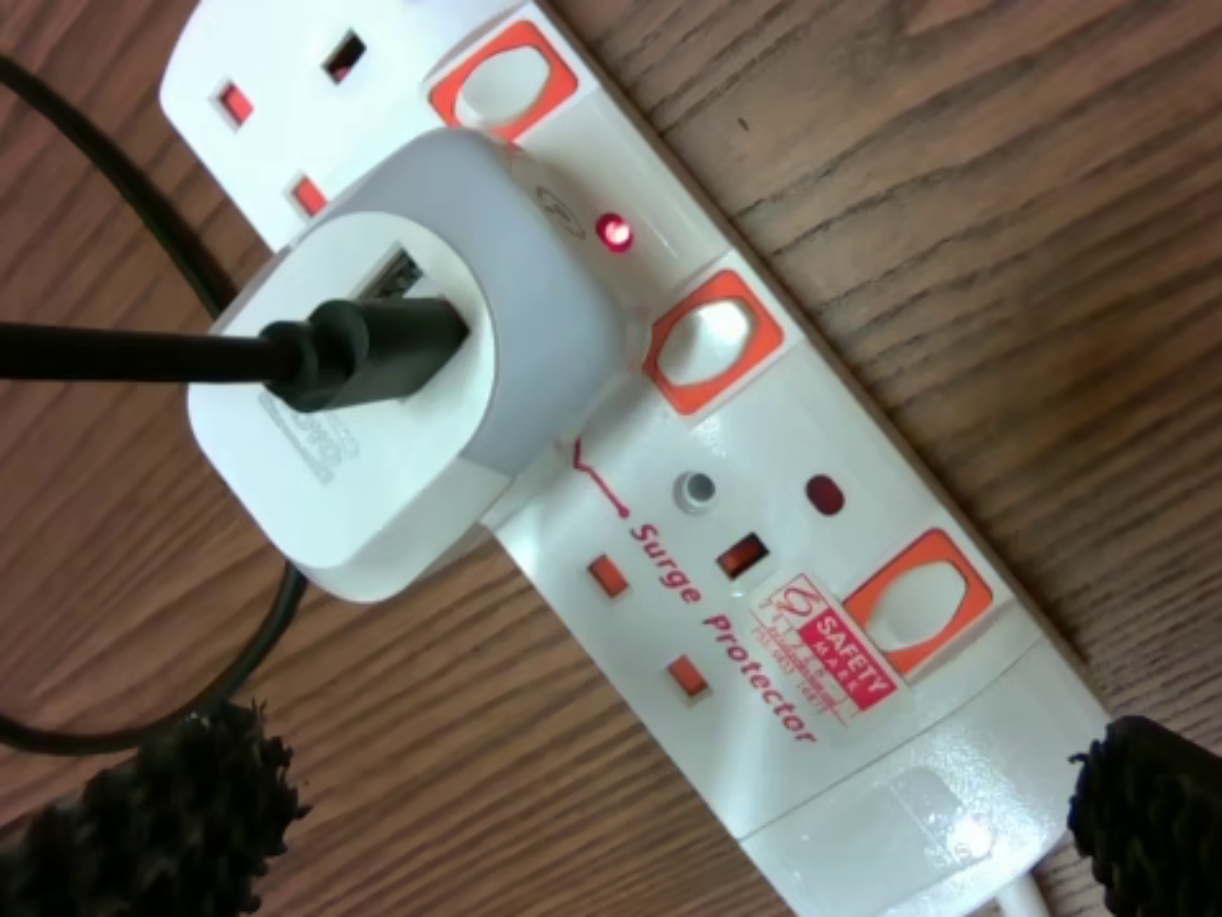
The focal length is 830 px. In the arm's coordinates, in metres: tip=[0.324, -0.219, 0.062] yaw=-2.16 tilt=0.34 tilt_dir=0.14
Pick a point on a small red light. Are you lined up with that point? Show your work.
Small red light: at (614, 227)
Spot straight below the gripper: (761, 618)
Gap right in the picture ≈ -0.025 m
Gap up in the picture ≈ 0.064 m
Picture right, in the arm's axes = (cos(yaw), sin(yaw)) = (cos(-2.16), sin(-2.16)) = (-0.556, -0.831)
Picture up, in the arm's axes = (-sin(yaw), cos(yaw)) = (0.831, -0.556)
Move = gap right × picture right + gap up × picture up = -0.025 × (-0.556, -0.831) + 0.064 × (0.831, -0.556) = (0.067, -0.015) m
New position = tip + move = (0.324, -0.219) + (0.067, -0.015) = (0.391, -0.234) m
Distance to move = √(0.067² + (-0.015)²) = 0.069 m
Lined up (within 0.02 m)? 0.069 ≥ 0.02, so no
